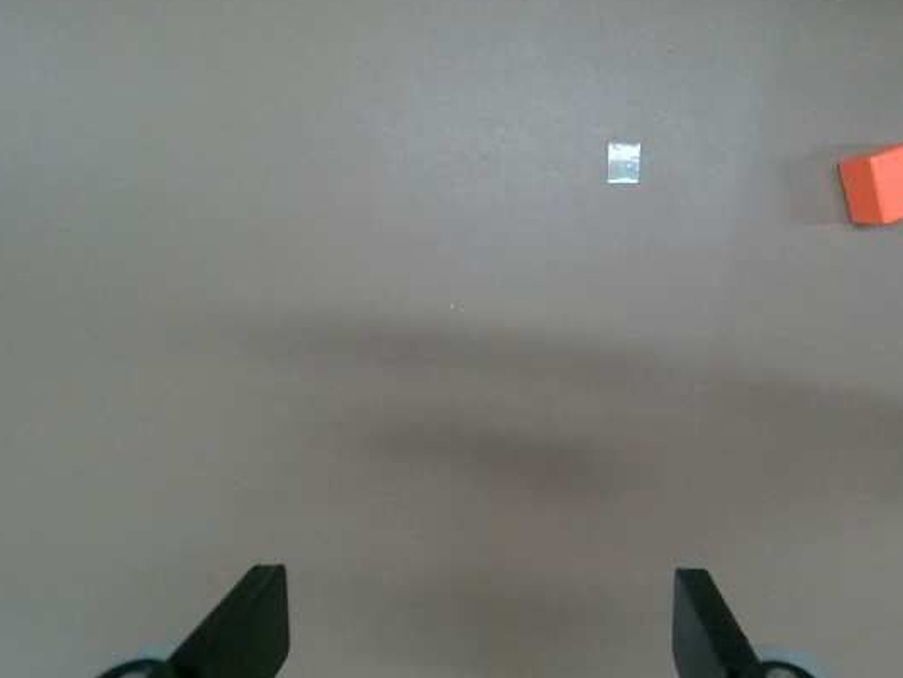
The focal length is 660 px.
**Should the end effector go left or right so it's aligned with the orange cube?
1. right
2. left**
1.

**Which way in the onboard image, up or down, gets the tool pointing at the small pale scrap?
1. up
2. down**
1.

**How far forward of the tool tip is the small pale scrap, along the tool axis?
1. 24 inches
2. 14 inches**
2.

**How far should you strafe to line up with the small pale scrap?
1. 3 inches to the right
2. 3 inches to the left**
1.

